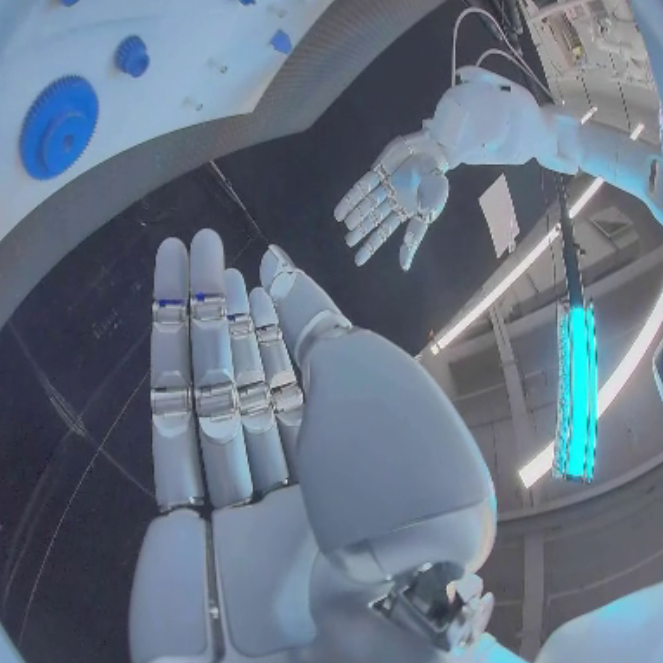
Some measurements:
### Quick one: depth of point (300, 163)?
About 0.91 metres.

### From where the camera sits, does point (402, 308) lie nearer than point (348, 154)? Write 1 for yes and 0 for no.
0

### What's the camera's distance to point (476, 281)?
About 1.20 metres.

### Measure how far point (139, 182) and point (402, 308) are from each other.
About 1.20 metres.

